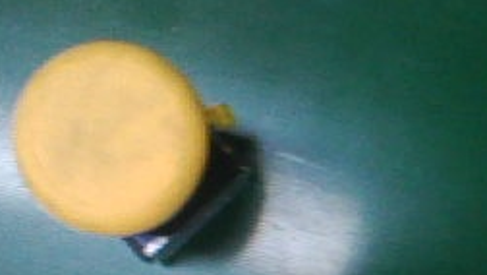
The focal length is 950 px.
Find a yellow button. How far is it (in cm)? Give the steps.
Pixel: (109, 122)
Opposite edges: (14, 138), (207, 138)
Apparent size = 207 - 14 = 193 px
Actual size ~ 3.8 cm
Depth = focal length * actual size / apparent size = 950 * 3.8 / 193 = 18.7 cm
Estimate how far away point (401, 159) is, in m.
0.258
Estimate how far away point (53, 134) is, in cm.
18.5
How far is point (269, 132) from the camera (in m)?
0.259
